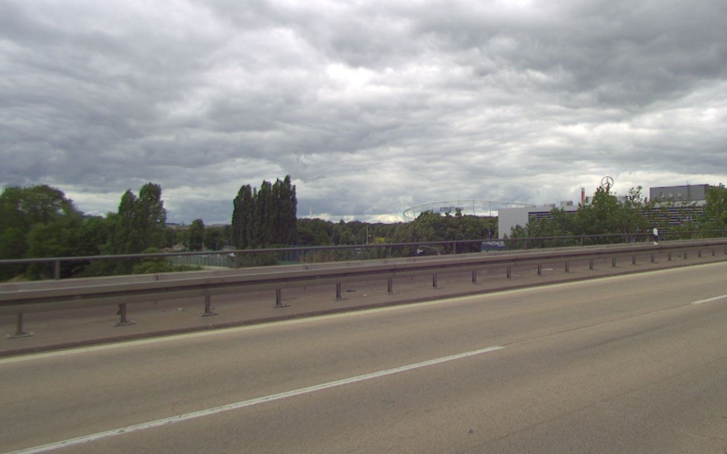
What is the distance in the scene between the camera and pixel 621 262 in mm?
18376

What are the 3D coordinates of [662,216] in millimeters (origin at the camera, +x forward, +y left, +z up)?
(34640, -19529, 647)

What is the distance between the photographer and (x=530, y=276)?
47.7ft

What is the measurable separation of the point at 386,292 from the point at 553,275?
5.33 meters

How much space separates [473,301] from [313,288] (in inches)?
137

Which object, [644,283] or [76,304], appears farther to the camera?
[644,283]

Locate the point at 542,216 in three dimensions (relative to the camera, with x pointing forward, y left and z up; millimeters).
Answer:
(37554, -12481, 709)

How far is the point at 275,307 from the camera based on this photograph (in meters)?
10.3

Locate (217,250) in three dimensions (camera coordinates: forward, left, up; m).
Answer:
(10.91, 2.77, -0.43)

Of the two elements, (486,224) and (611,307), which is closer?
(611,307)

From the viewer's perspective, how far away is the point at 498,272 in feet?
50.7

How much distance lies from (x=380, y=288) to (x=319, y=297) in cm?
174

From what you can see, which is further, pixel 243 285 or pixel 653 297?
pixel 653 297

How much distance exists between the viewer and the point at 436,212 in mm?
58091

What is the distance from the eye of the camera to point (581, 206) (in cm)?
3739

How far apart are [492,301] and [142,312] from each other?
6.38m

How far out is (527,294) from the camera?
1164 cm

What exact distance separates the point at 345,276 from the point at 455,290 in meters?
2.70

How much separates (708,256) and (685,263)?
125 inches

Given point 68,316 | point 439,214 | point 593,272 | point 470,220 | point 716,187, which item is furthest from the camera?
point 439,214

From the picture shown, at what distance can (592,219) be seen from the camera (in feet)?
124

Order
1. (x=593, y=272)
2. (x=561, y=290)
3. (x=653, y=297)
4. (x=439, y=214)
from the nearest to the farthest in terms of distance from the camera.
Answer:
(x=653, y=297)
(x=561, y=290)
(x=593, y=272)
(x=439, y=214)

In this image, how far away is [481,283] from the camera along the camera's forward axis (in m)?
13.2
